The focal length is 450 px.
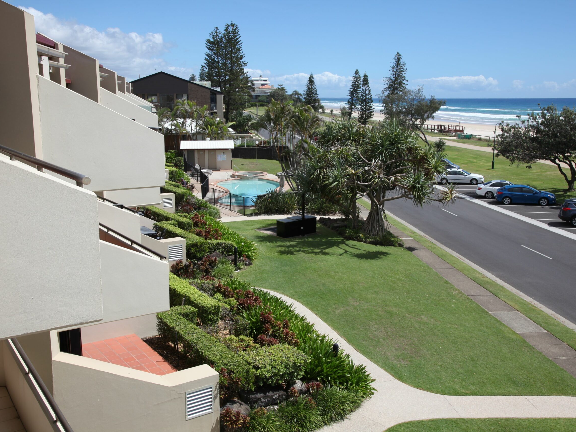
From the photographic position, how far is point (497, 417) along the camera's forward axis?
31.8 feet

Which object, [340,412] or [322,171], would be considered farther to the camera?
[322,171]

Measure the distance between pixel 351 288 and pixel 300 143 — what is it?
1951 centimetres

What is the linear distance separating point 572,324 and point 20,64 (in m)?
16.4

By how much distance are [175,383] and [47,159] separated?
4511 mm

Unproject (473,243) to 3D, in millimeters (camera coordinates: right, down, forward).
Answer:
(9993, 1473, 24622)

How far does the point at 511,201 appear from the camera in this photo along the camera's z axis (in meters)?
36.1

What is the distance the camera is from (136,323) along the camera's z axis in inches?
450

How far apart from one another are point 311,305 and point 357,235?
979 centimetres

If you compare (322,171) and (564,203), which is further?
(564,203)

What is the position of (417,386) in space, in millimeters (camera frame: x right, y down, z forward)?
(3031, 3977, 10659)

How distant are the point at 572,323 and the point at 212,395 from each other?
497 inches

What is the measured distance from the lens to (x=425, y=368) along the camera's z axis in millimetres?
11446

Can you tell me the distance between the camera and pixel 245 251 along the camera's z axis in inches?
742

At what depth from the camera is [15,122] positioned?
6.66 meters

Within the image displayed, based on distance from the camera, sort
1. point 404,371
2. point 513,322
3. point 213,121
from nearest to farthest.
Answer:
1. point 404,371
2. point 513,322
3. point 213,121

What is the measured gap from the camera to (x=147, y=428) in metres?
7.46

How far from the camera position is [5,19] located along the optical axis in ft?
20.7

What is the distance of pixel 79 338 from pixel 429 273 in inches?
573

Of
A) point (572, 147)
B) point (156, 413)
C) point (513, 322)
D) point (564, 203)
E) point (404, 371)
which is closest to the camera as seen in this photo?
point (156, 413)

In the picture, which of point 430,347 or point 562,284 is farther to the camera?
point 562,284

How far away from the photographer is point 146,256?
7699mm

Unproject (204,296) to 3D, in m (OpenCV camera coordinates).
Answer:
(-2.16, 2.10, 11.76)
